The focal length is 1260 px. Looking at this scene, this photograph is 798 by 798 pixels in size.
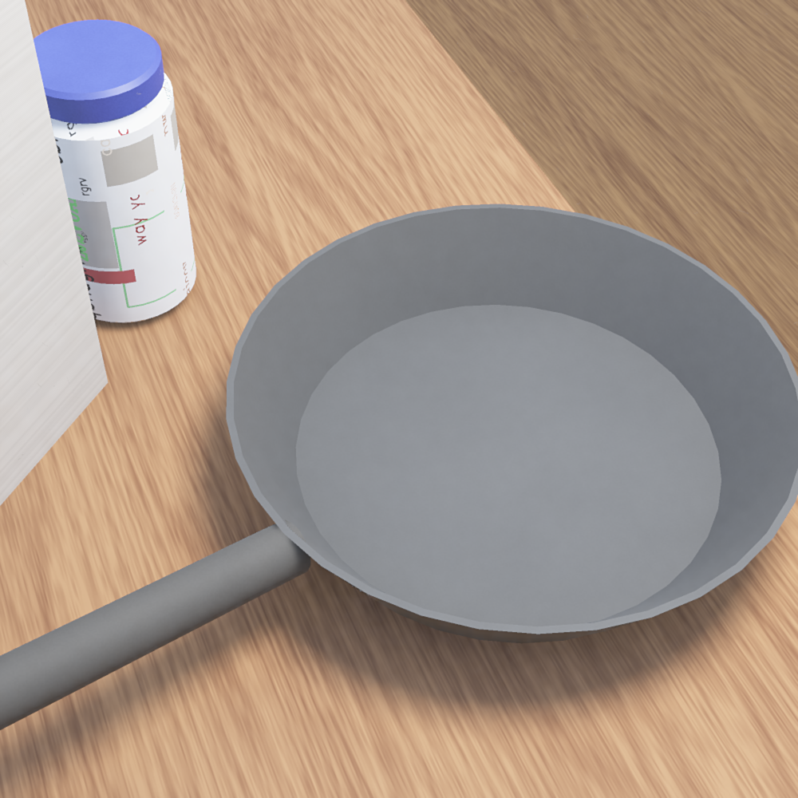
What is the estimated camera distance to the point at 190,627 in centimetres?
44.6

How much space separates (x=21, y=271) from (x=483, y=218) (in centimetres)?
22.2

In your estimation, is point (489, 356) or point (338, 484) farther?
point (489, 356)

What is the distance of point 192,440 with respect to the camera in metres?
0.56

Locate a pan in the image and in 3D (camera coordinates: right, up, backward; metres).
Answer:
(480, 440), at (0.036, -0.018, -0.558)

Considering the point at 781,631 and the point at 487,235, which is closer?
the point at 781,631

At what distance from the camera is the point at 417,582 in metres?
0.51

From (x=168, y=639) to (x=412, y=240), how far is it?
242mm

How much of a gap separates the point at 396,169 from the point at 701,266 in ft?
0.64

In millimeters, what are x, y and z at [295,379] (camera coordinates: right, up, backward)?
(-46, 9, -566)

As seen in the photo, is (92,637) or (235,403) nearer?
(92,637)

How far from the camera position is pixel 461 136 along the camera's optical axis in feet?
2.36

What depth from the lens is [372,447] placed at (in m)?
0.55

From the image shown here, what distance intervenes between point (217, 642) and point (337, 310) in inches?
6.79

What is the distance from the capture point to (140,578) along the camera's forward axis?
510 mm

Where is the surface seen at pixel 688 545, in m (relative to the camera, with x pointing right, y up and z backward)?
(0.119, -0.060, -0.522)

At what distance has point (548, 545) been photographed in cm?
52.0

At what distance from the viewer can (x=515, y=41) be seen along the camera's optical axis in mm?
2184
